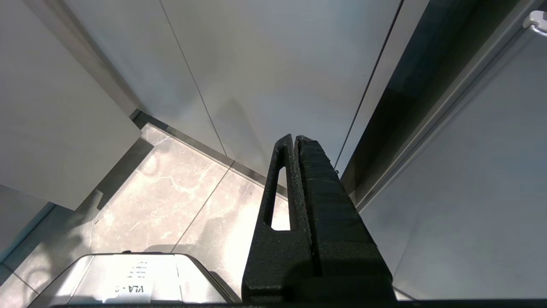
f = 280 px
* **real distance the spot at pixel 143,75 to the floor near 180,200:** 0.419 m.
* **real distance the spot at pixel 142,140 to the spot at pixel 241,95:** 0.640 m.
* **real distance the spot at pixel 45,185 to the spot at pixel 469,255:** 0.907 m.
